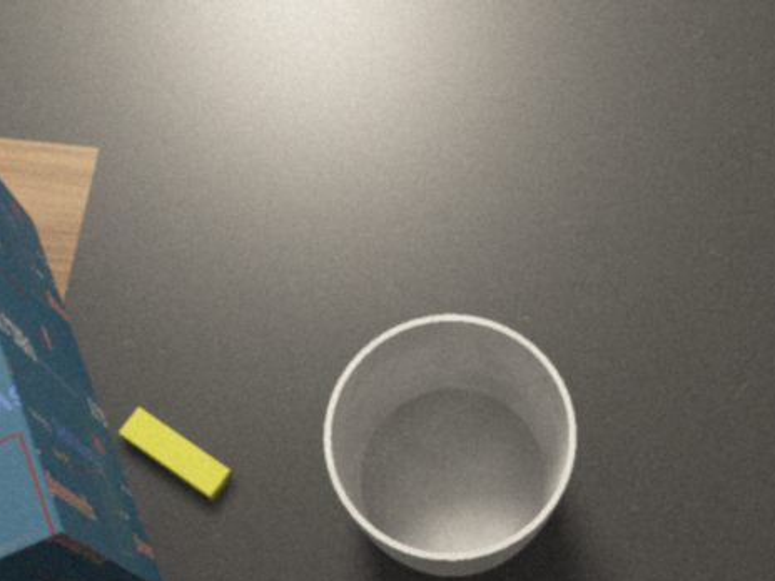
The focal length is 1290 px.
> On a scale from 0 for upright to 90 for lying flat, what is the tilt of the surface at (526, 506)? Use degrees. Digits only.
90
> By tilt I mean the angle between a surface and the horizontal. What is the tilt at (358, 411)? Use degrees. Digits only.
86
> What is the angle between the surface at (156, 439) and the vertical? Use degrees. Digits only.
90
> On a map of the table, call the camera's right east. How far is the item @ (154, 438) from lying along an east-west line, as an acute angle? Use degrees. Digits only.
35
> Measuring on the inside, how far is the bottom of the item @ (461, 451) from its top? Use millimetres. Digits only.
97
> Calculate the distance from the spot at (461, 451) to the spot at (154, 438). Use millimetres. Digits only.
166
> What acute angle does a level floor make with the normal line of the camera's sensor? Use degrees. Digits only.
69
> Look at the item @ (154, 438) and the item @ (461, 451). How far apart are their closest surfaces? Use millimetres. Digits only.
66
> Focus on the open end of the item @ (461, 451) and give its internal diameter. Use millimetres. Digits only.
112
